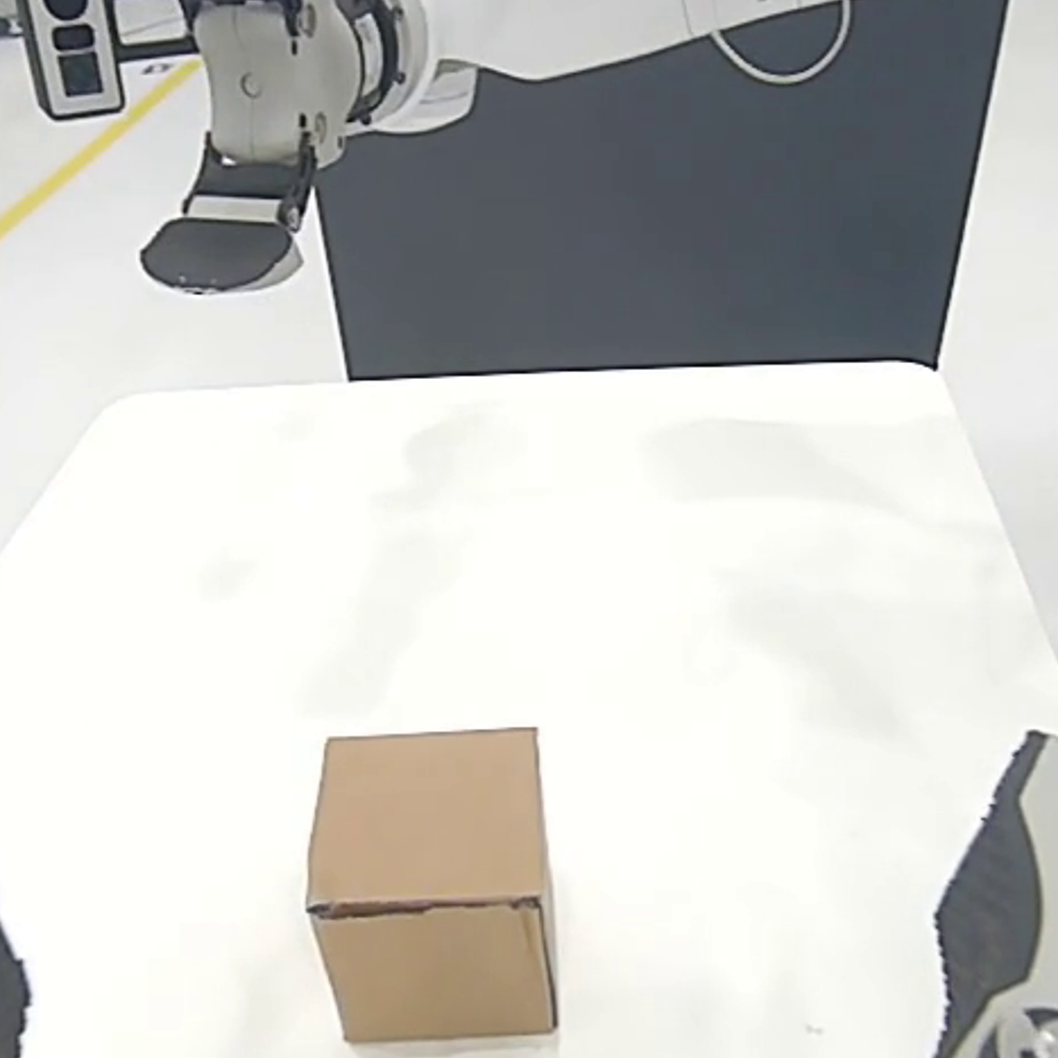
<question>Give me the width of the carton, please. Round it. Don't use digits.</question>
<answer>eight centimetres</answer>
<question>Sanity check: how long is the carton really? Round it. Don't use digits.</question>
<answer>eleven centimetres</answer>
